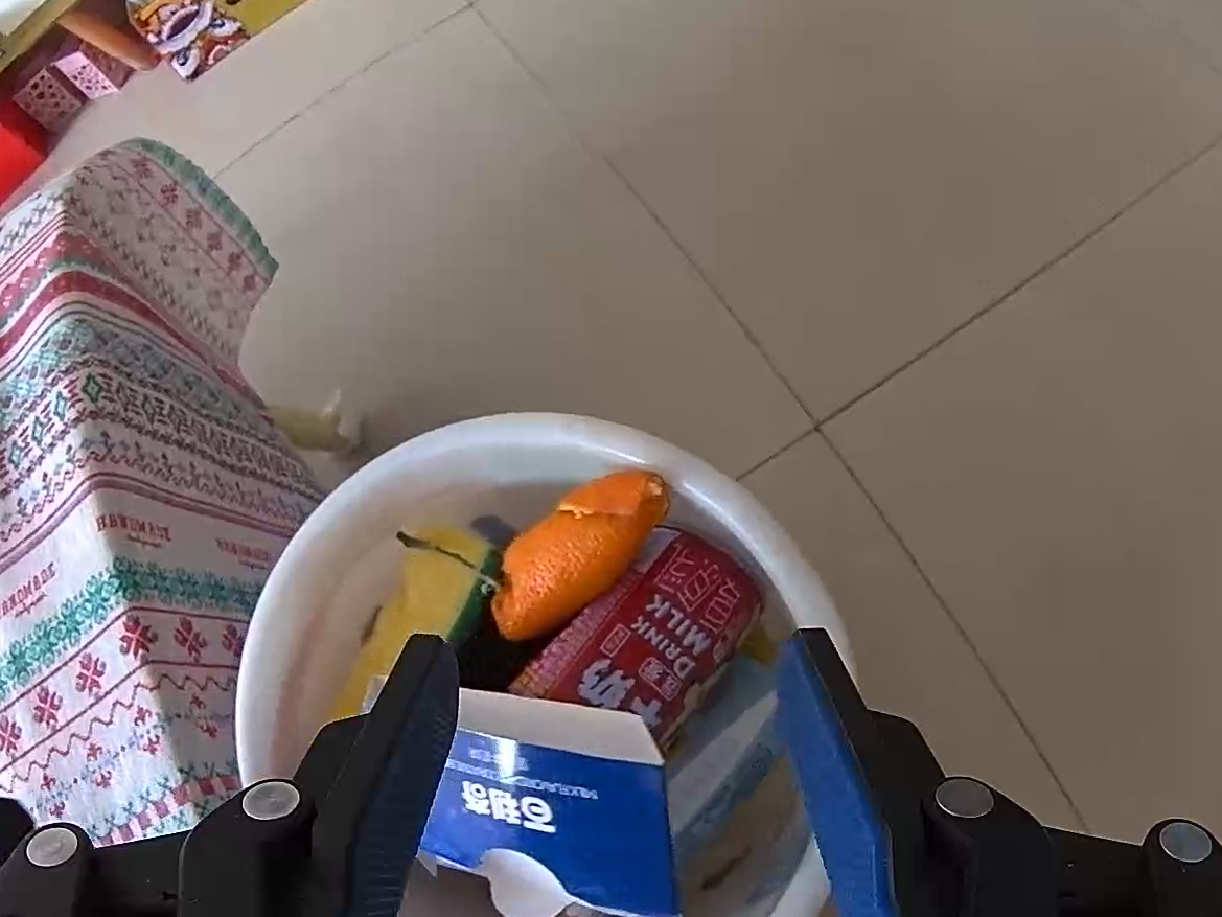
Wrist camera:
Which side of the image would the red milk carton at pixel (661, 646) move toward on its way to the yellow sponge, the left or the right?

left

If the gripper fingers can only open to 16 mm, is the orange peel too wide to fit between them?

yes

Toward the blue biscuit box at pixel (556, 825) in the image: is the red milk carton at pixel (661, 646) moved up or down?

down

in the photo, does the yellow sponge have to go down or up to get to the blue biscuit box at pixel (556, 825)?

down

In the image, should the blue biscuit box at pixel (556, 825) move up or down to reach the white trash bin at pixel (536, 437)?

up

